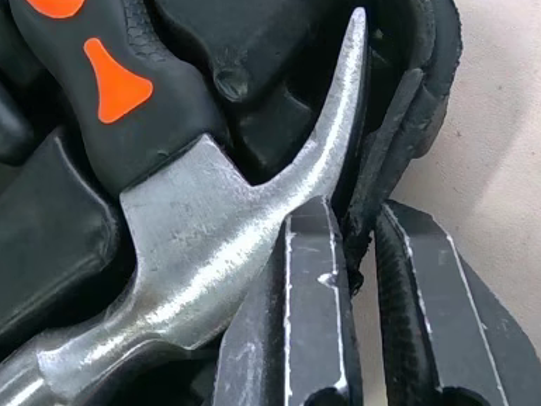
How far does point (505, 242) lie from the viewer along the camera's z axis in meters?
0.110

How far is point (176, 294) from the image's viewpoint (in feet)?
0.336

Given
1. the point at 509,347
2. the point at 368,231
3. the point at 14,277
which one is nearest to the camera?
the point at 509,347

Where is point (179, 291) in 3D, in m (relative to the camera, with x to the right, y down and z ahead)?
(-0.016, 0.016, 0.102)

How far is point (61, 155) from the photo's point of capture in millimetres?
117

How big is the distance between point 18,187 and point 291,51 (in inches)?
2.54

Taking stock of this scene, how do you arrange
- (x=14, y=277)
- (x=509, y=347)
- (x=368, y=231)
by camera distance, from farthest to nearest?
(x=14, y=277), (x=368, y=231), (x=509, y=347)

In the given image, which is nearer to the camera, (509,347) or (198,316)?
(509,347)

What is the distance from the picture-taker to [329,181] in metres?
0.094

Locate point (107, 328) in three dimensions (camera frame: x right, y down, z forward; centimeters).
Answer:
(-3.0, 2.3, 10.6)

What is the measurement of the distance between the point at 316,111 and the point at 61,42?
5.8cm

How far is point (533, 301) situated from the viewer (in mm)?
106

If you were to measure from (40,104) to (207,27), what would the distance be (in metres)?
0.045

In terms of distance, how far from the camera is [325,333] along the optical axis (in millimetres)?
63

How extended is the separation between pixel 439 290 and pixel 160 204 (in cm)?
5.7

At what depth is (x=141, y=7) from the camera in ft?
0.394

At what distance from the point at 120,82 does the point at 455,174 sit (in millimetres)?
73

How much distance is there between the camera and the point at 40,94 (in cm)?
13.1

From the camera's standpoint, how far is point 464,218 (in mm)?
114

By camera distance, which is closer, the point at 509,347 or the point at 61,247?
the point at 509,347

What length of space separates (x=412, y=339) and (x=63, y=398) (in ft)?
0.226

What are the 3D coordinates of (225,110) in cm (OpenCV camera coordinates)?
(-0.9, -1.9, 11.4)
